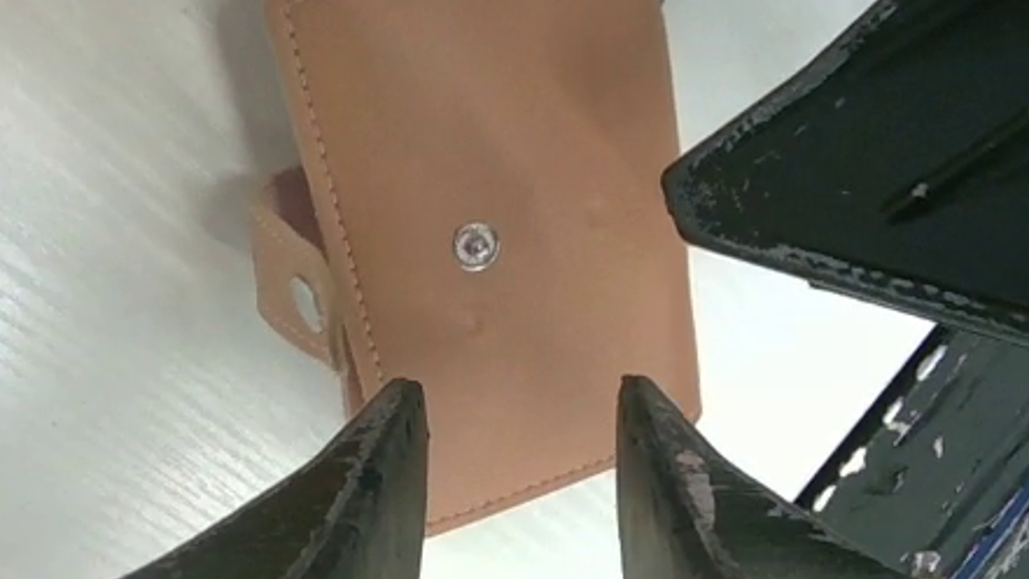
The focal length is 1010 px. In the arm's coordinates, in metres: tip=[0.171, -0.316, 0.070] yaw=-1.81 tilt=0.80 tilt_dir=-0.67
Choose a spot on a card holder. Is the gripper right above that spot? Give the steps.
Card holder: at (470, 257)
Spot straight below the gripper: (438, 340)
Gap right in the image ≈ 0.006 m
Gap up in the image ≈ 0.015 m
Image right, in the arm's axes = (cos(yaw), sin(yaw)) = (cos(-1.81), sin(-1.81)) = (-0.237, -0.972)
Image up, in the arm's axes = (-sin(yaw), cos(yaw)) = (0.972, -0.237)
Move = gap right × image right + gap up × image up = 0.006 × (-0.237, -0.972) + 0.015 × (0.972, -0.237) = (0.013, -0.009) m
Goal = tip + move = (0.171, -0.316) + (0.013, -0.009) = (0.184, -0.325) m
Distance to move = √(0.013² + (-0.009)²) = 0.016 m
Lined up (within 0.02 m)? 0.016 < 0.02, so yes
